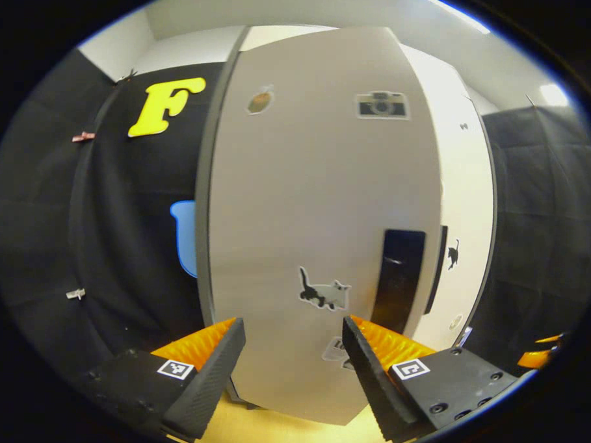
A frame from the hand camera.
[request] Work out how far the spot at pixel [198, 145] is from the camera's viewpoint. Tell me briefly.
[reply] About 60.0 centimeters from the camera.
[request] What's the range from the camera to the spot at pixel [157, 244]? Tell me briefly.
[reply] Looks like 58.7 centimeters.
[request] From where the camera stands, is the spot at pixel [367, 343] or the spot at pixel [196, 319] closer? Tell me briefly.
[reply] The spot at pixel [367, 343] is nearer the lens.
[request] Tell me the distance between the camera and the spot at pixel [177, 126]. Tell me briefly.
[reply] Estimated at 58.1 centimeters.
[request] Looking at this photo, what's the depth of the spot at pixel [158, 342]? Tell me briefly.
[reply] Maybe 58.9 centimeters.
